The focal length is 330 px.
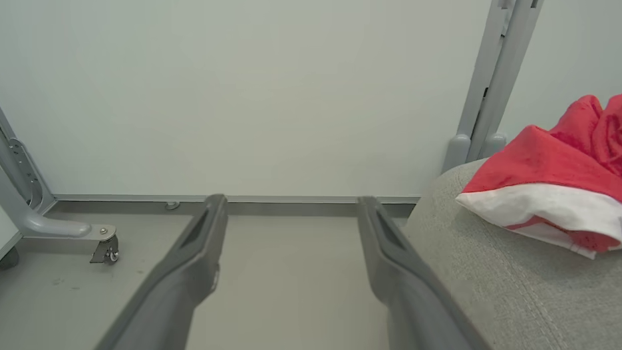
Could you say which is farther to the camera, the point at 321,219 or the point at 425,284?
the point at 321,219

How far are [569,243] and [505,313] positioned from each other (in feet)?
0.249

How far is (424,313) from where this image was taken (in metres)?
0.071

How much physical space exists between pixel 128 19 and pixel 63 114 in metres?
0.268

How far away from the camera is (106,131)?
2.167ft

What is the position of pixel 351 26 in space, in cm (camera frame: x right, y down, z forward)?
(6.8, -25.2, 56.0)

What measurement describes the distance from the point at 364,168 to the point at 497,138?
26.0cm

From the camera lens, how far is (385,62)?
1.946 ft

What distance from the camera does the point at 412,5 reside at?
0.544 metres

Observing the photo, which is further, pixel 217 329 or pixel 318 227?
pixel 318 227

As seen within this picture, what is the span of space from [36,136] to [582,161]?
91.2 cm

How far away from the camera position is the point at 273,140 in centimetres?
67.8

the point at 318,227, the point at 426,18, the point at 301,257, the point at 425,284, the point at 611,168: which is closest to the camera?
the point at 425,284

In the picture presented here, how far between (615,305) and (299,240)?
573mm

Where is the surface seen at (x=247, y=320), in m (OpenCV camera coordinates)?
(-0.116, 0.268, 0.587)

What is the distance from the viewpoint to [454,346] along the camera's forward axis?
0.210 ft

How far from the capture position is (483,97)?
25.16 inches

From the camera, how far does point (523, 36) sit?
1.882ft

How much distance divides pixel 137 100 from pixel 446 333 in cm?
69.7

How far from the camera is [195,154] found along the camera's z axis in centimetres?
69.8

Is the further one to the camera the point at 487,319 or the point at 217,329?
the point at 217,329

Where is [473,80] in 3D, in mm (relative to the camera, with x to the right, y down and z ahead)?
(292, -170, 615)

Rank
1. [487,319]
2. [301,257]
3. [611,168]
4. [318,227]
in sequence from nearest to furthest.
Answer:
1. [611,168]
2. [487,319]
3. [301,257]
4. [318,227]
